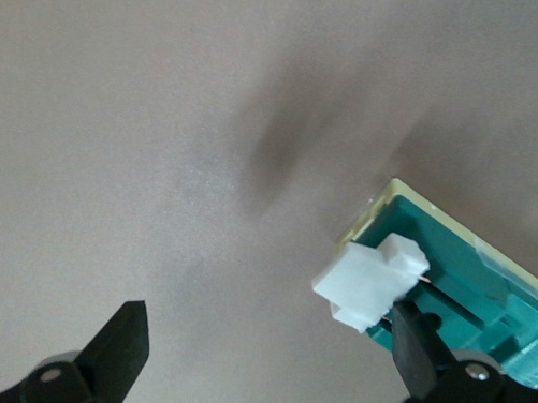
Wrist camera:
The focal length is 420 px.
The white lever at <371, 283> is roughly 26 mm across.
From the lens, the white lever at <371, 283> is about 144 mm away.
